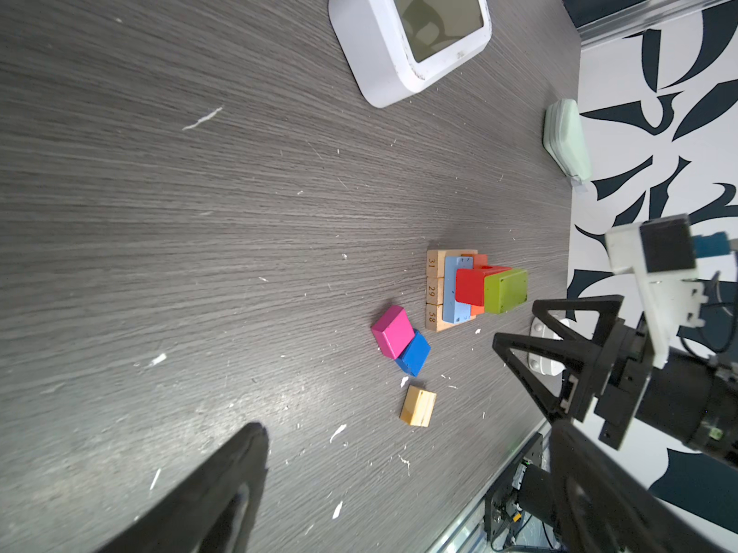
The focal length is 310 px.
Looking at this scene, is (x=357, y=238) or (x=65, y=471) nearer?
(x=65, y=471)

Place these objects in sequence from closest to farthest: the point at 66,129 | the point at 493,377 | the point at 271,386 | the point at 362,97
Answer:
the point at 66,129 → the point at 271,386 → the point at 362,97 → the point at 493,377

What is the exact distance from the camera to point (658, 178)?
0.54 m

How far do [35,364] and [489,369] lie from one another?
0.41 m

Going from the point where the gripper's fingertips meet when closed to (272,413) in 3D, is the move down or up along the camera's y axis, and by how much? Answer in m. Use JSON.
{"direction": "down", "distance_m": 0.034}

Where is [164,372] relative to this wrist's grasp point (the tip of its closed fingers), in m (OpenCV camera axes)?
(-0.111, -0.003, 0.074)

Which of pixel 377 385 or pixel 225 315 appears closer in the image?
pixel 225 315

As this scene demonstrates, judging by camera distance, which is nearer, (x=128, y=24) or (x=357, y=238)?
(x=128, y=24)

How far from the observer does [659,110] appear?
0.53 meters

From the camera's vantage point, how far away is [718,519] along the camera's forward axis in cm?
51.4

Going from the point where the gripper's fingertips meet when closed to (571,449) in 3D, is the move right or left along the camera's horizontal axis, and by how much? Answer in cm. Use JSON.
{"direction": "right", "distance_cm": 4.6}

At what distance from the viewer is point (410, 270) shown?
11.25 inches

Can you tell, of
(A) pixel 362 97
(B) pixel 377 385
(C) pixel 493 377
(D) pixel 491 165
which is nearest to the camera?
(A) pixel 362 97

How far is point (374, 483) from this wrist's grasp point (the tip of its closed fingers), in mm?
219

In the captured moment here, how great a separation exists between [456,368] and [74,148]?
0.34 metres

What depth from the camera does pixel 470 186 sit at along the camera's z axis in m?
0.35

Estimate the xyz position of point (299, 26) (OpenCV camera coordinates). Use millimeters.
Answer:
(-43, -149, 197)

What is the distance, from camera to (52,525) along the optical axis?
0.15m

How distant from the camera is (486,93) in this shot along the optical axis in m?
0.35

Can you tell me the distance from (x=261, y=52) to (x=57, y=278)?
14.5 cm

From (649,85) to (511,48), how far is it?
0.40 meters

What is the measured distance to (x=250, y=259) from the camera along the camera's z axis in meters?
0.19

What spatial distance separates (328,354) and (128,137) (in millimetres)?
160

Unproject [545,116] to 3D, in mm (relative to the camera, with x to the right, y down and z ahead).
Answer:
(297, -250, 478)

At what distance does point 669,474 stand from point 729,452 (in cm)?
61.7

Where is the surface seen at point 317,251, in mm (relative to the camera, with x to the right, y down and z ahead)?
(-34, -17, 219)

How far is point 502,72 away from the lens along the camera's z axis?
0.38m
